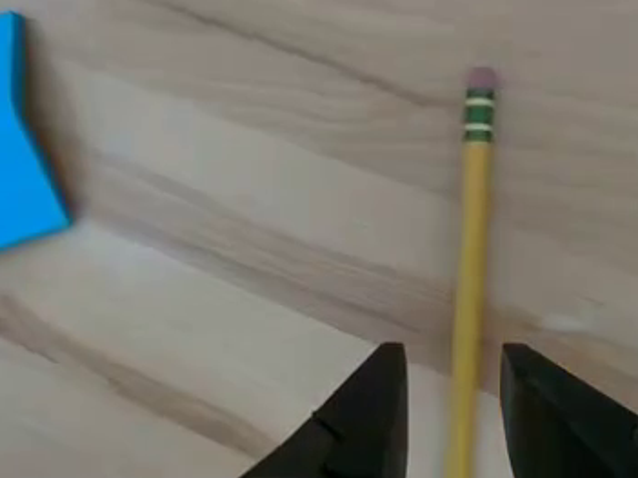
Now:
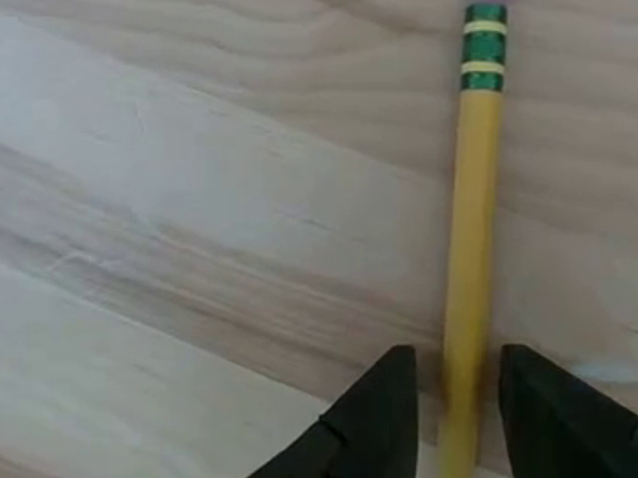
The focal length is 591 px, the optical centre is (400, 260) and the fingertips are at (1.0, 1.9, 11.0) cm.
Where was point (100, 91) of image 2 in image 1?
[230, 146]
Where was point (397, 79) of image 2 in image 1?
[421, 134]
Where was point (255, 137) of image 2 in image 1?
[327, 171]
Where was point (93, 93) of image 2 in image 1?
[226, 147]
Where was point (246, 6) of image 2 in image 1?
[325, 92]
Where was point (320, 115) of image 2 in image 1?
[372, 157]
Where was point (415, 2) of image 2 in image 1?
[434, 86]
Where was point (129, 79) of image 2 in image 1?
[248, 136]
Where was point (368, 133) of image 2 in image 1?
[403, 169]
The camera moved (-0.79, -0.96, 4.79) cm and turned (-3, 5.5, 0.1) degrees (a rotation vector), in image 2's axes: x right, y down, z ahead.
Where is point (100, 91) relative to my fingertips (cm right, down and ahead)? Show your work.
Match in image 1: (230, 146)
Lens distortion: small
Without the rotation = (230, 146) rotated by (3, -5.5, -0.1) degrees = (164, 109)
Parallax in x = 164 - 100 = 64 px
Pixels from centre = 164 - 400 = -236 px
Depth = (focal length · move right - pixels from centre · move ahead) / parallax = (591 · (-0.79) - (-236) · 4.79) / 64 = (-466.89 - (-1130.44)) / 64 = 663.55 / 64 = 10.4 cm
Right of the camera = (x - centre x) · depth / focal length = (100 - 400) · 10.4 / 591 = -5.3 cm
Down from the camera = (y - centre y) · depth / focal length = (91 - 260) · 10.4 / 591 = -3.0 cm
Offset = (right, down, depth) - fingertips = (-5.3, -3.0, 10.4) - (1.0, 1.9, 11.0) = (-6.3, -4.9, -0.6) cm
Would the fingertips close on that exact spot? no
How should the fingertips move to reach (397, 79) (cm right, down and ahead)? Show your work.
Match in image 1: (421, 134)
Lens distortion: small
Without the rotation = (421, 134) rotated by (3, -5.5, -0.1) degrees = (364, 101)
Parallax in x = 364 - 397 = -33 px
Pixels from centre = 364 - 400 = -36 px
Depth = (focal length · move right - pixels from centre · move ahead) / parallax = (591 · (-0.79) - (-36) · 4.79) / (-33) = (-466.89 - (-172.44)) / (-33) = -294.45 / (-33) = 8.9 cm
Right of the camera = (x - centre x) · depth / focal length = (397 - 400) · 8.9 / 591 = 0.0 cm
Down from the camera = (y - centre y) · depth / focal length = (79 - 260) · 8.9 / 591 = -2.7 cm
Offset = (right, down, depth) - fingertips = (0.0, -2.7, 8.9) - (1.0, 1.9, 11.0) = (-1.0, -4.6, -2.1) cm
Would the fingertips close on that exact spot? no
